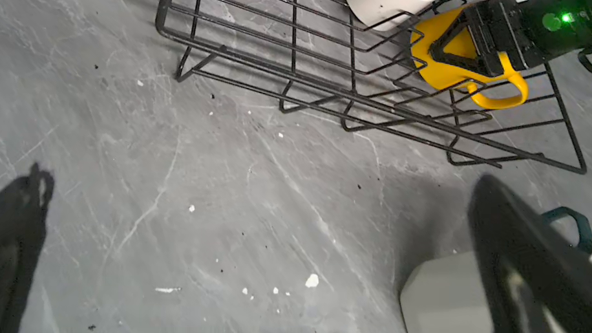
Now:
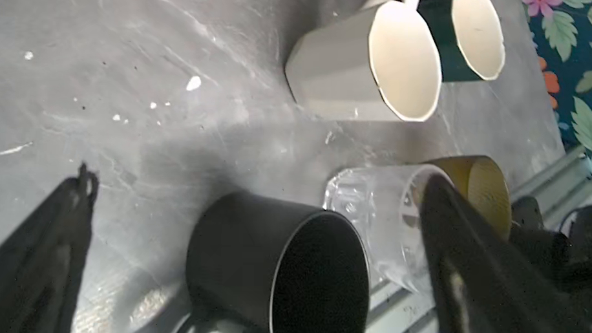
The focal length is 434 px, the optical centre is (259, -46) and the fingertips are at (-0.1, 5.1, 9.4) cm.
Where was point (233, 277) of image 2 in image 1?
out of view
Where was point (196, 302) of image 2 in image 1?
out of view
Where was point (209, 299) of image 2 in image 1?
out of view
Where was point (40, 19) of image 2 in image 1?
[204, 180]
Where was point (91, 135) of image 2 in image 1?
[223, 300]
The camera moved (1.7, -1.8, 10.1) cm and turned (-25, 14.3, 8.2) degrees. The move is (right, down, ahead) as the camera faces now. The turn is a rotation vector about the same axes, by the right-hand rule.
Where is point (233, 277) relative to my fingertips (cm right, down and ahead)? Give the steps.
In image 1: out of view, so can't triangulate
Estimated depth ≈ 26.1 cm
Right of the camera ≈ -1.5 cm
Down from the camera ≈ 18.2 cm
Offset = (right, down, depth) - fingertips = (-1.5, 18.2, 26.1) - (-0.1, 5.1, 9.4) = (-1.4, 13.1, 16.7) cm
Would the fingertips close on that exact spot? no
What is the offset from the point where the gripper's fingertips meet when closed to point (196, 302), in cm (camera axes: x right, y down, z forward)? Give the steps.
In image 1: out of view, so can't triangulate
Estimated depth ≈ 29.0 cm
Right of the camera ≈ -4.1 cm
Down from the camera ≈ 21.8 cm
Offset = (right, down, depth) - fingertips = (-4.1, 21.8, 29.0) - (-0.1, 5.1, 9.4) = (-4.0, 16.7, 19.6) cm
Would the fingertips close on that exact spot? no
